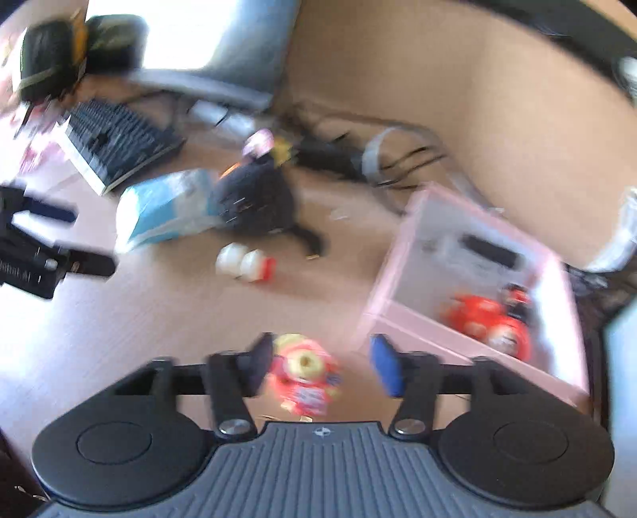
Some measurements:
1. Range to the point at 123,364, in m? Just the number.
0.169
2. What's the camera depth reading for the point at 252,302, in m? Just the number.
0.228
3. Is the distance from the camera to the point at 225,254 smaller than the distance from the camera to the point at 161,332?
no
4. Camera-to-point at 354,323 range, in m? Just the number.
0.235
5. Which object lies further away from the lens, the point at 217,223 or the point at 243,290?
point at 217,223
